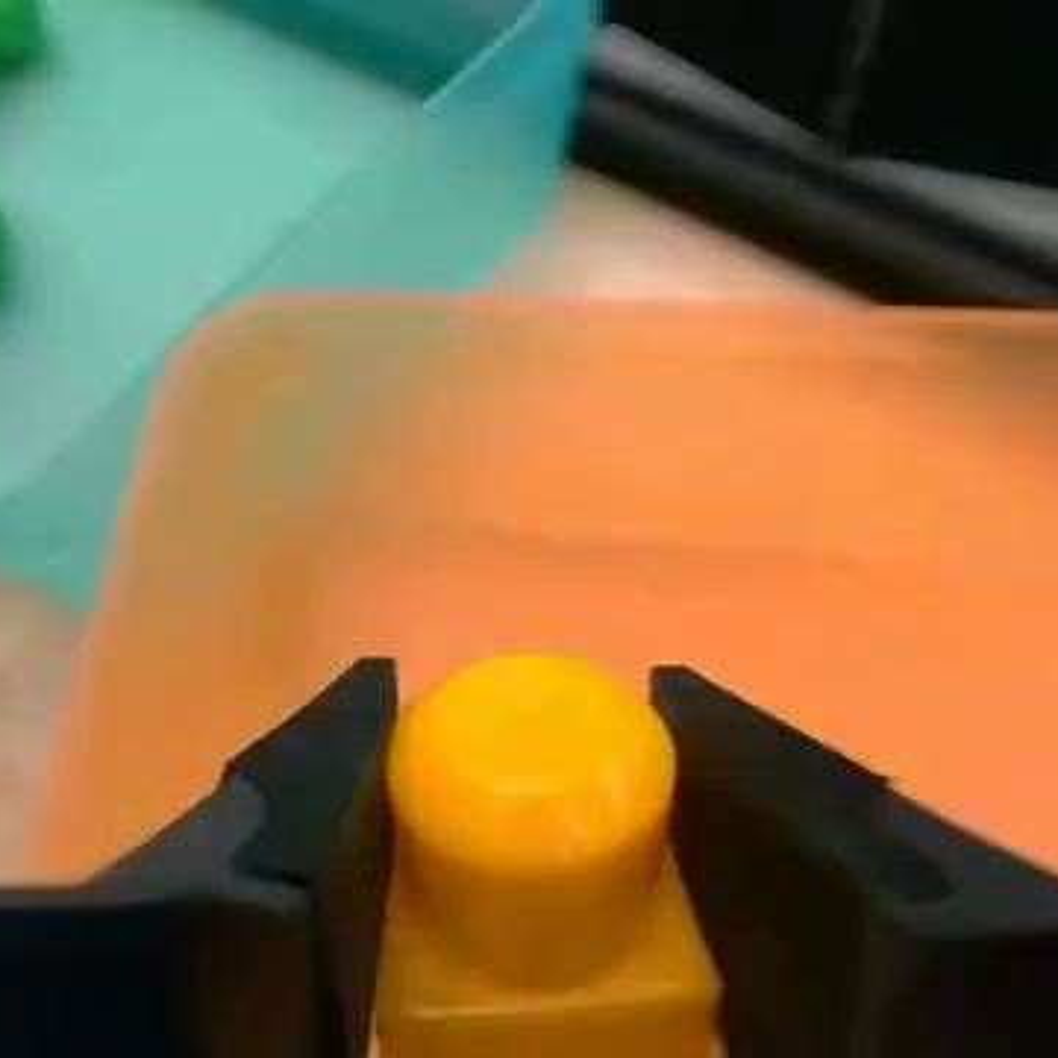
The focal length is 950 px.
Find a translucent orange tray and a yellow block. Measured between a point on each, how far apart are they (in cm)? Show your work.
Translucent orange tray: pixel (997, 533), depth ≈ 18.6 cm
Yellow block: pixel (548, 965), depth ≈ 7.9 cm
Gap in the image plane ≈ 10.6 cm
Depth gap = 18.6 − 7.9 = 10.7 cm
Distance = √(gap in the image plane² + depth gap²) = √(10.6² + 10.7²) = 15.1 cm
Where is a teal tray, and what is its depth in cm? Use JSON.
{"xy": [242, 148], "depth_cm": 27.5}
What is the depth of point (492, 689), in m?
0.090
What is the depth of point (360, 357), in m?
0.169
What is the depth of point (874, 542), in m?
0.194
